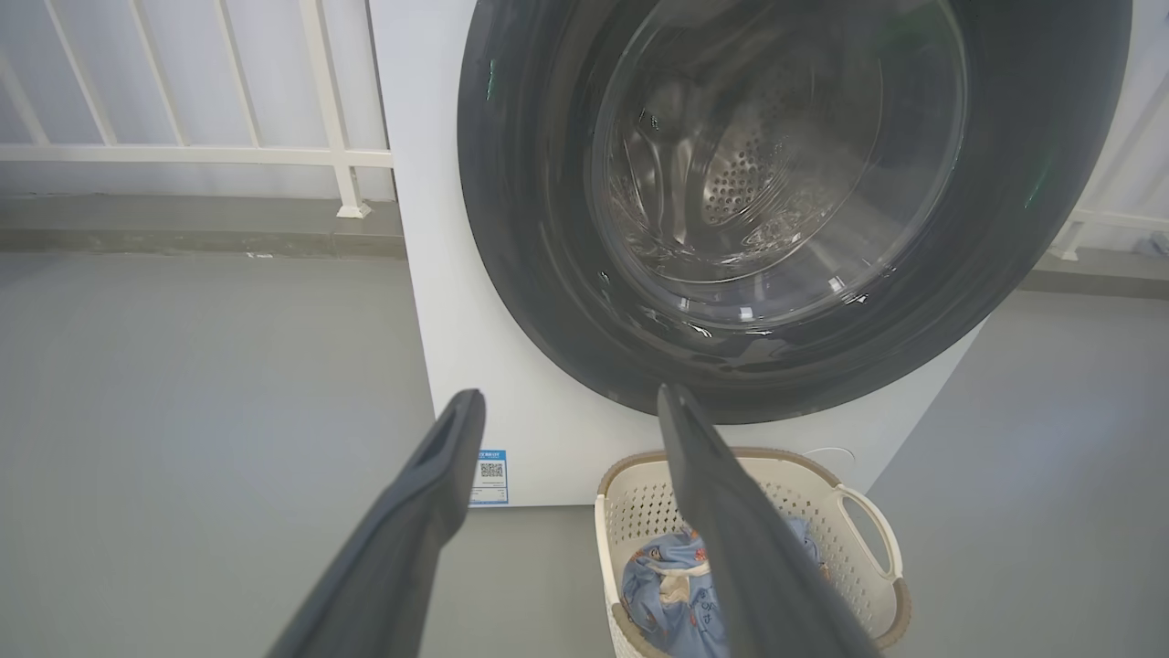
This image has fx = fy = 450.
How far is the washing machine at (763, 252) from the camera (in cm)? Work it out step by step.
Real size ≈ 52.6 cm
Edges: (408, 252), (1042, 252)
Size in the image = 1042 − 408 = 634 px
Depth = focal length × real size / size in the image = 450 × 52.6 / 634 = 37.3 cm
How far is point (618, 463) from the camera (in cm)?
51.6
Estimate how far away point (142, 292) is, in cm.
90.5
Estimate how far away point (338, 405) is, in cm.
72.6
